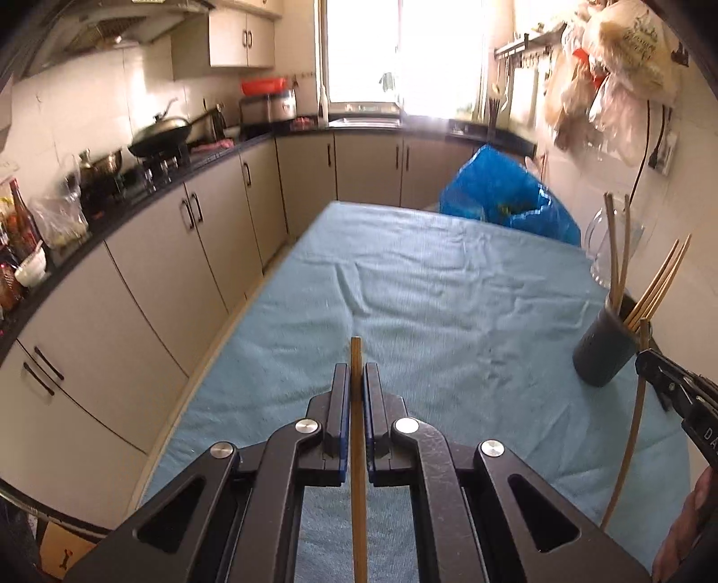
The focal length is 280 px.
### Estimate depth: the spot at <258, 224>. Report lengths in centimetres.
140.9

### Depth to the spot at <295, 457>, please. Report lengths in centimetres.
6.3

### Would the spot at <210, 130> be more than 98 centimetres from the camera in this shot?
Yes

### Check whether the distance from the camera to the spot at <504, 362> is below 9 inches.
No

